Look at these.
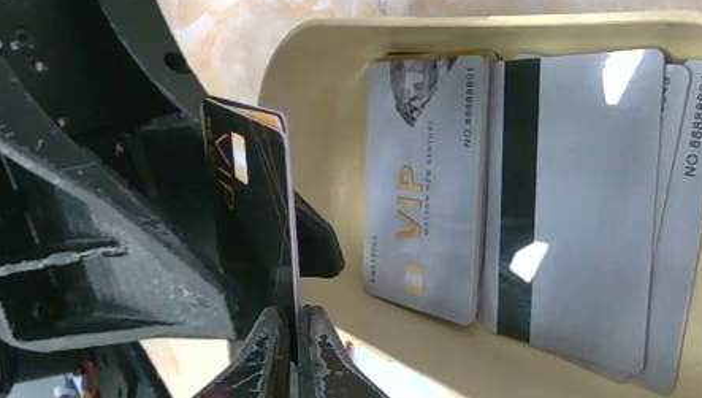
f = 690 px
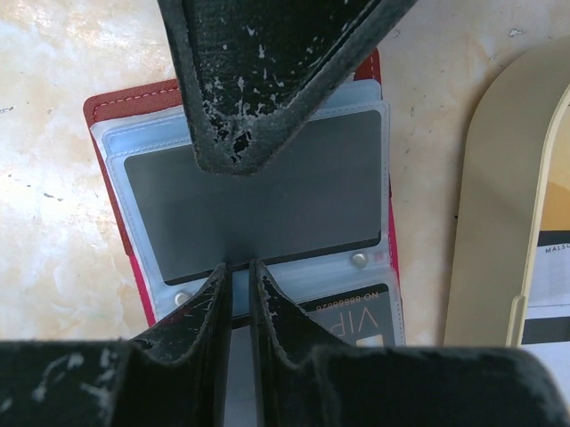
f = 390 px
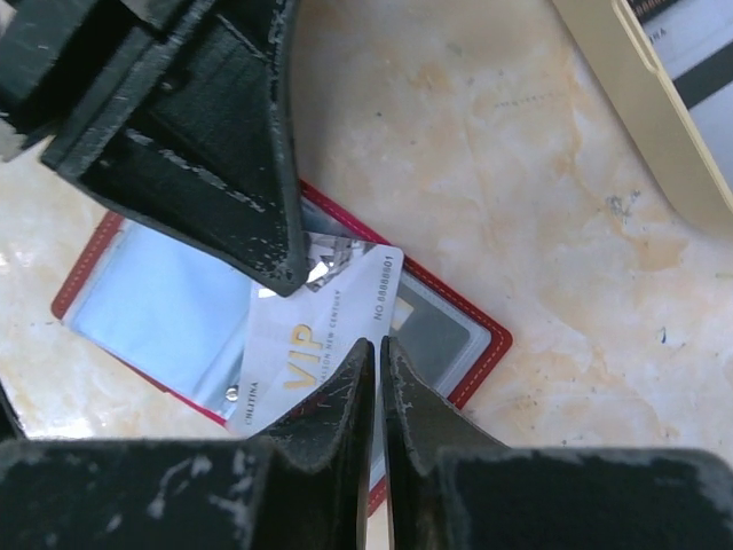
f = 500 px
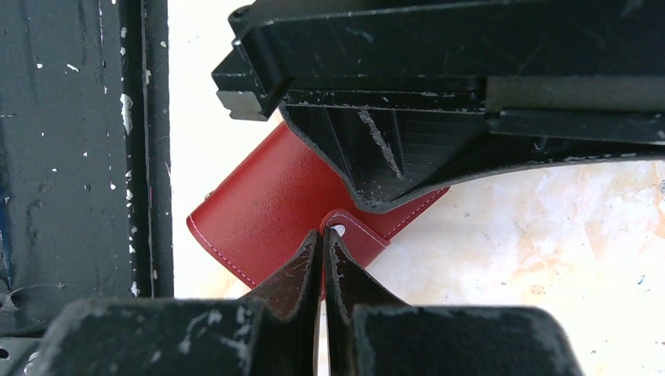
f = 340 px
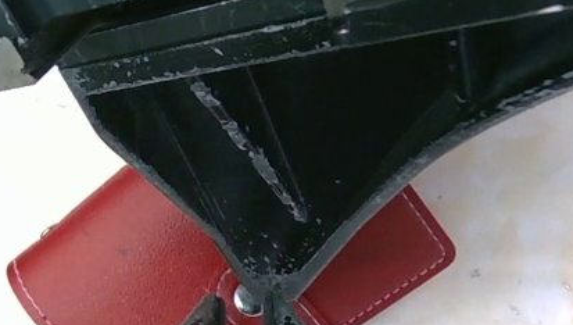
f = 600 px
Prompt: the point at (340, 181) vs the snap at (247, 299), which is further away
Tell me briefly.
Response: The snap at (247, 299), by depth.

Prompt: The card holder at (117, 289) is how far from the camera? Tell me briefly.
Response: Estimated at 0.160 m.

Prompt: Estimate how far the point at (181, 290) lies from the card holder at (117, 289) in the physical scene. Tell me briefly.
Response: Best guess: 0.018 m.

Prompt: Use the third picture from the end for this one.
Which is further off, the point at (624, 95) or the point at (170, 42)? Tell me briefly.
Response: Looks like the point at (624, 95).

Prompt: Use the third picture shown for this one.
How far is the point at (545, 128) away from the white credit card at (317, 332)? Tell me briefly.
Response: Around 0.116 m.

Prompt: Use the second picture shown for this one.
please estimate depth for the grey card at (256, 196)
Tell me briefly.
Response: Estimated at 0.136 m.

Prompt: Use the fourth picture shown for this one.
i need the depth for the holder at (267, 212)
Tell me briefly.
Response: Roughly 0.156 m from the viewpoint.

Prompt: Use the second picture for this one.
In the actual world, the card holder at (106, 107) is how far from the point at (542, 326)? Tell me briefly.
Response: Close to 0.200 m.

